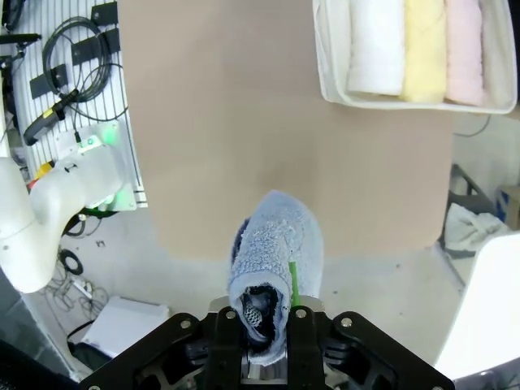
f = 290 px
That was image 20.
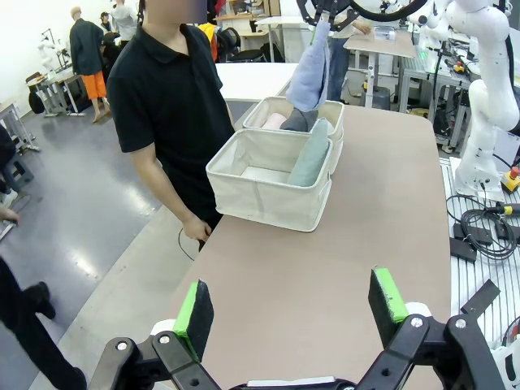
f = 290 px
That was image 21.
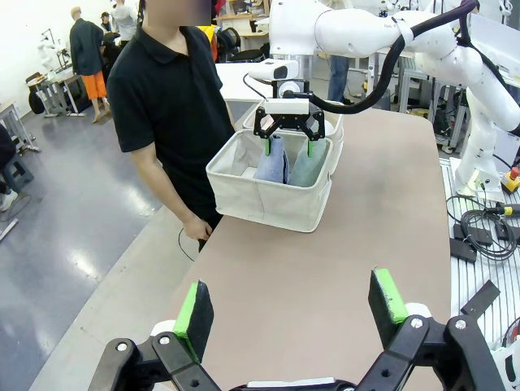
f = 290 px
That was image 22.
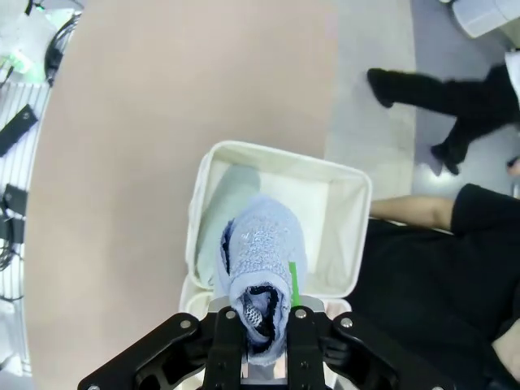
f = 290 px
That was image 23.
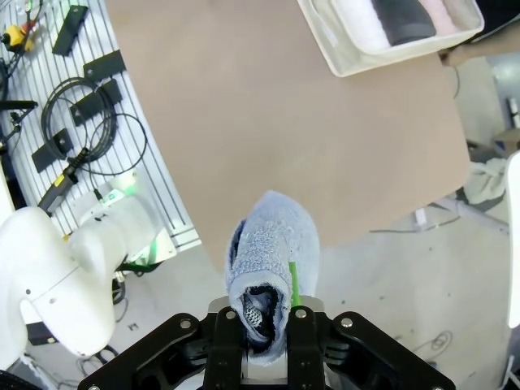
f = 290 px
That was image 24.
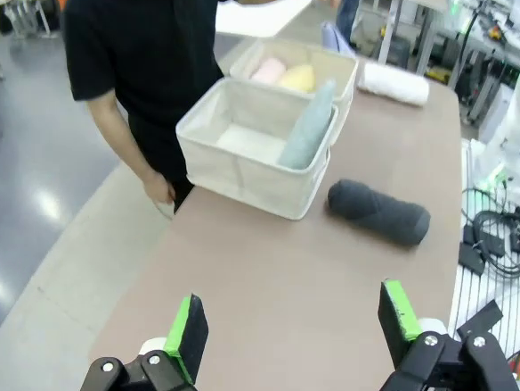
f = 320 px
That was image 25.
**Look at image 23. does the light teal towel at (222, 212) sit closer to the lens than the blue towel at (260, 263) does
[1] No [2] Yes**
1

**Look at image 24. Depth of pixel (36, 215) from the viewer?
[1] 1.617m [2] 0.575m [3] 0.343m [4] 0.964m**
3

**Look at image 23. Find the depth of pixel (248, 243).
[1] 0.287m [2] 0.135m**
2

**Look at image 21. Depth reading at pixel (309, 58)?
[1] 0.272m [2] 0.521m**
2

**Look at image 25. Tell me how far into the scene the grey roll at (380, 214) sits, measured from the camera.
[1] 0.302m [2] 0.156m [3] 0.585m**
3

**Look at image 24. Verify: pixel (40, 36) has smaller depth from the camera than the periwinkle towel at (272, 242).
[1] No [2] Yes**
1

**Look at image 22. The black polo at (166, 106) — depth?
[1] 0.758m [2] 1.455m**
1

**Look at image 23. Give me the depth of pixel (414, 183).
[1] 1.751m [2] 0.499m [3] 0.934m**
1

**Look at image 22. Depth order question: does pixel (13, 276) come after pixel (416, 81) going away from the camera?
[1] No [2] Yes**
1

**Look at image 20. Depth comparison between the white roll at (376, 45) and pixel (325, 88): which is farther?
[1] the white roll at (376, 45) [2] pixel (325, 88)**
2

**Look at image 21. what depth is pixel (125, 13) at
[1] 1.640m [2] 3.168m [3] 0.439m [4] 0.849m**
2

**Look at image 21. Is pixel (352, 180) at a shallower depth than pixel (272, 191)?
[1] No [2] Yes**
1

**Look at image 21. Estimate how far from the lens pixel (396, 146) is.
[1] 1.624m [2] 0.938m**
2

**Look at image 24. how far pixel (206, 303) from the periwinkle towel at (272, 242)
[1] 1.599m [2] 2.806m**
1

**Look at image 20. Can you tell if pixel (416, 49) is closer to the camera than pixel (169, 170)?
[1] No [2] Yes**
2

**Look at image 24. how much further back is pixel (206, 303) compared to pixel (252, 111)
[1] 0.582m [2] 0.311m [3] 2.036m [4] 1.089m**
4

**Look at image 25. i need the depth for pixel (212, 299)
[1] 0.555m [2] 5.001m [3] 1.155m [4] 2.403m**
1

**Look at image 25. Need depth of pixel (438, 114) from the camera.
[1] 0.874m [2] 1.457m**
1

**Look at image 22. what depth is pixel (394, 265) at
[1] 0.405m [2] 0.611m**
2

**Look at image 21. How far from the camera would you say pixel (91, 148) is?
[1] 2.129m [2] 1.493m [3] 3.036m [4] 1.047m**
3

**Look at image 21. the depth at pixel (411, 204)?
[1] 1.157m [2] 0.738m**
2

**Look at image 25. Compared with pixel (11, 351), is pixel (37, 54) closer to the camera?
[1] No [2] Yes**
1

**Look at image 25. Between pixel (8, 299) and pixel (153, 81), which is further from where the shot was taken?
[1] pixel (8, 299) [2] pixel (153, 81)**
1

